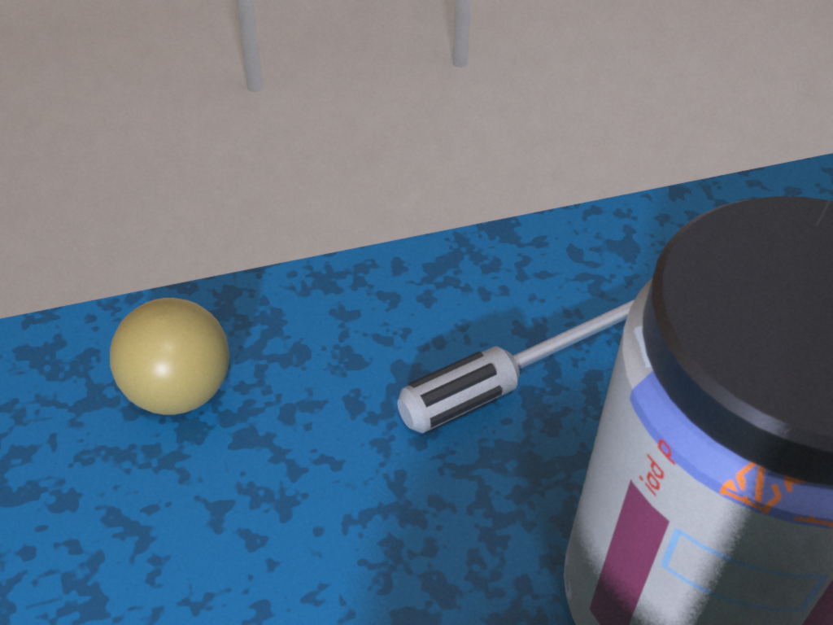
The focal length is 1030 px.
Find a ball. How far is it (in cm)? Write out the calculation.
Pixel: (169, 356)
Opposite edges: (110, 356), (228, 356)
Size in pixels = 228 - 110 = 118 px
Real size ≈ 3.9 cm
Depth = focal length · real size / size in pixels = 1030 · 3.9 / 118 = 34.0 cm
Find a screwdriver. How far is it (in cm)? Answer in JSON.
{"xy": [484, 377], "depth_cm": 35.2}
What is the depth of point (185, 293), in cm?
39.8
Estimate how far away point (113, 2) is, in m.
2.02
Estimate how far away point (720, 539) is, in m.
0.22
